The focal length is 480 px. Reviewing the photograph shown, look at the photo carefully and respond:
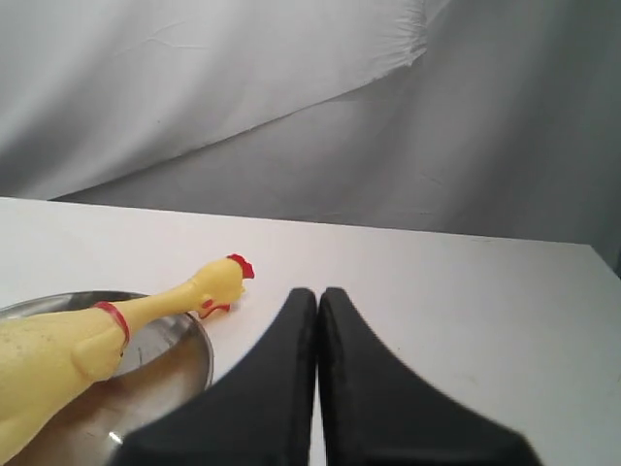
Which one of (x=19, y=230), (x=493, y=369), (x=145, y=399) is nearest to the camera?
(x=145, y=399)

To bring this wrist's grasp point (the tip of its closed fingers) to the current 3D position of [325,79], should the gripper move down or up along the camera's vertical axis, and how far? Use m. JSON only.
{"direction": "up", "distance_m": 0.290}

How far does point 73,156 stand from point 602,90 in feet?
3.43

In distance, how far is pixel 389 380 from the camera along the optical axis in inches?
2.91

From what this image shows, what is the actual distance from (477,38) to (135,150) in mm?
696

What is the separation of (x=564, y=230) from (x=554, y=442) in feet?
2.34

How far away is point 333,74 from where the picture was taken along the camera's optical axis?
0.91 meters

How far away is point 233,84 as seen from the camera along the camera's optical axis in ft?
3.04

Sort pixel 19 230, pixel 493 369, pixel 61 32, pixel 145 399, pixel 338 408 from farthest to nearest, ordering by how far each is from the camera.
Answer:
pixel 61 32 → pixel 19 230 → pixel 493 369 → pixel 145 399 → pixel 338 408

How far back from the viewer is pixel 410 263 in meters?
0.63

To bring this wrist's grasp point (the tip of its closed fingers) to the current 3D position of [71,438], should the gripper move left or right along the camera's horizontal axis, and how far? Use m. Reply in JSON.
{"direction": "left", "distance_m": 0.180}

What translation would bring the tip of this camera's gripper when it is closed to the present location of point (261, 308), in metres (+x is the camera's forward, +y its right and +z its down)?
(0.406, -0.054, 0.070)

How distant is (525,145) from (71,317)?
84.8 cm

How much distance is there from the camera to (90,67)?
3.016ft

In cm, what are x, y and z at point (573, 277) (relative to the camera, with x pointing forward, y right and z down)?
(61.6, 33.7, 8.1)

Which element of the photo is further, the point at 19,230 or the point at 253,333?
the point at 19,230

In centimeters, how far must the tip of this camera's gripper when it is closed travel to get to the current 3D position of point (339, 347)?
3.6

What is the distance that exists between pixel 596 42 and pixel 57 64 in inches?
38.87

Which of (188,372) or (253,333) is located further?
(253,333)

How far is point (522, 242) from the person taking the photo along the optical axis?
70.0 centimetres

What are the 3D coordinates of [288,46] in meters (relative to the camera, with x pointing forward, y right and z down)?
(0.894, -0.039, -0.312)

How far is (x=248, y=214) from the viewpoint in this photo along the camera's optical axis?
1.05 m

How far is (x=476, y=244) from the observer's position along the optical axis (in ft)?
2.26

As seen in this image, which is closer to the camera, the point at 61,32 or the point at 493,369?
the point at 493,369

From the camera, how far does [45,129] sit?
0.97 metres

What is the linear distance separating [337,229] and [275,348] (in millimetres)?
626

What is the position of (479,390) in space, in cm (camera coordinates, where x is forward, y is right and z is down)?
(42.9, 15.1, 15.7)
